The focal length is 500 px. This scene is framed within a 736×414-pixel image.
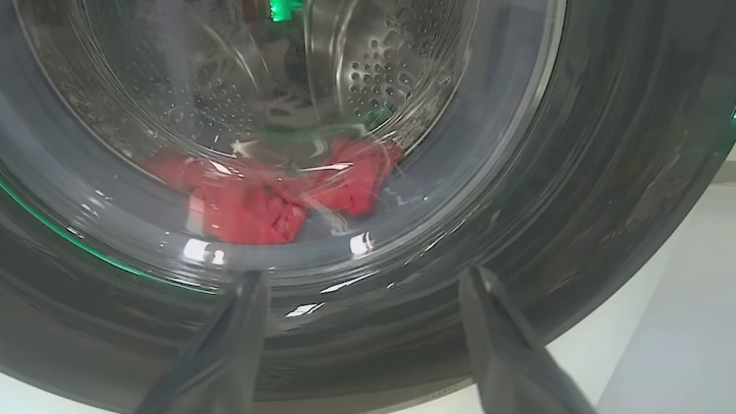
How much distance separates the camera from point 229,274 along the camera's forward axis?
1.053ft

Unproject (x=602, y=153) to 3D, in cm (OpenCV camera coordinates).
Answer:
(12.7, -2.9, 27.0)

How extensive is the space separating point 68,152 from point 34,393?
174mm

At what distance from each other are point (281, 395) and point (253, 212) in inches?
4.73

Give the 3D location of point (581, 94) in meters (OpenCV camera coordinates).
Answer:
(0.113, -0.060, 0.264)

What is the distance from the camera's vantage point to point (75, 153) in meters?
0.30

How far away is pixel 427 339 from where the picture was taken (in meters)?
0.32

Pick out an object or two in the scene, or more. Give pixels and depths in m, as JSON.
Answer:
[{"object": "washing machine door", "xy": [627, 153], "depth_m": 0.266}, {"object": "clothes", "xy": [251, 202], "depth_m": 0.338}]

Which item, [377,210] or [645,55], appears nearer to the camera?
[645,55]

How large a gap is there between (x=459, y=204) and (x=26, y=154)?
252 mm

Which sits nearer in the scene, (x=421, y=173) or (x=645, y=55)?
(x=645, y=55)

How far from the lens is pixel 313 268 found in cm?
33.1

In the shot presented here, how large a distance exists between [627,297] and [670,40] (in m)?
0.21

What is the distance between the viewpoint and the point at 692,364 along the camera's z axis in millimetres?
707

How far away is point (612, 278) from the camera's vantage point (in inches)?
11.48

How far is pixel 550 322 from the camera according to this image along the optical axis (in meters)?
0.30

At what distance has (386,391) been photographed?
32.3 cm

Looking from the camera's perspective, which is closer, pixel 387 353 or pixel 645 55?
pixel 645 55
